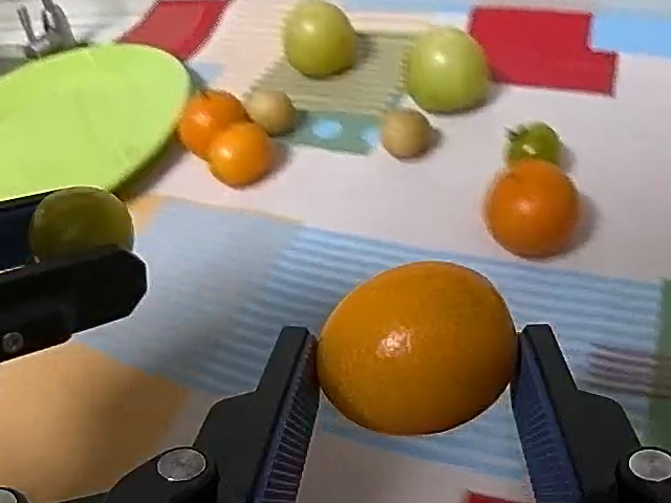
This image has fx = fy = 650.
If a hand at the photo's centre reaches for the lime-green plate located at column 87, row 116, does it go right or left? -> left
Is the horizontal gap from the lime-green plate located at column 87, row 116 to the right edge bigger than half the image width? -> yes
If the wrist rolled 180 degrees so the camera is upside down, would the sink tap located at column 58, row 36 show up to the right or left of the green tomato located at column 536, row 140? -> right
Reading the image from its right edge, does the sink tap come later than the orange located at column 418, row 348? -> yes
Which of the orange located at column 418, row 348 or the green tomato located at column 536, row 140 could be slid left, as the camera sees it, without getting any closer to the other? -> the orange
